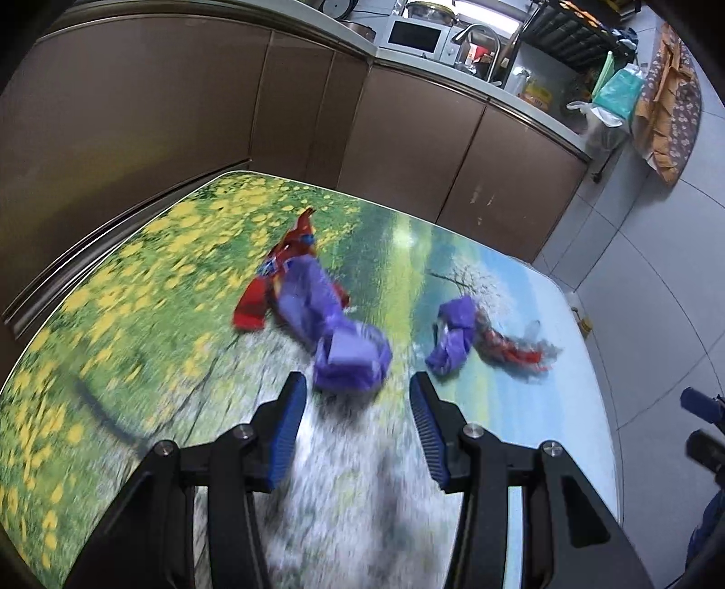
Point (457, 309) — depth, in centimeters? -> 21.2 cm
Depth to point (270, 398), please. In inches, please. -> 6.3 in
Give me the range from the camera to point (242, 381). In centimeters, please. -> 16.3 cm
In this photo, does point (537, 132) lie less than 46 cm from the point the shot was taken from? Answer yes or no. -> No
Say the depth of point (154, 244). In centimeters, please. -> 22.7 cm
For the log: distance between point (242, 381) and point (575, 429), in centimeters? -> 30.0 cm
